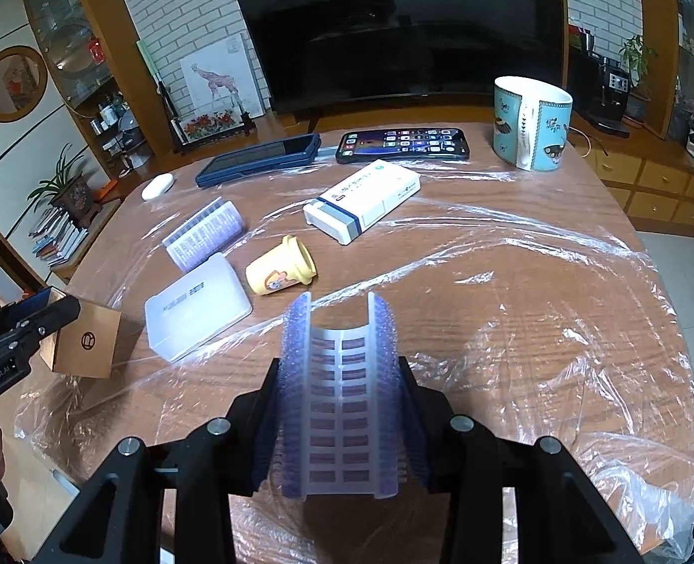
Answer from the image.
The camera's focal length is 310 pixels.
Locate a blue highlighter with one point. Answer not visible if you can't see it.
not visible
Does this frame include the purple roller? Reply YES or NO.
YES
Is the surface at (270, 491) nearer to the point the photo was taken from than the surface at (405, 249)? Reply YES or NO.
YES
Give a pixel on the table, and its distance along the optical axis in m. Answer not visible if you can't see it.
(529, 308), 0.172 meters
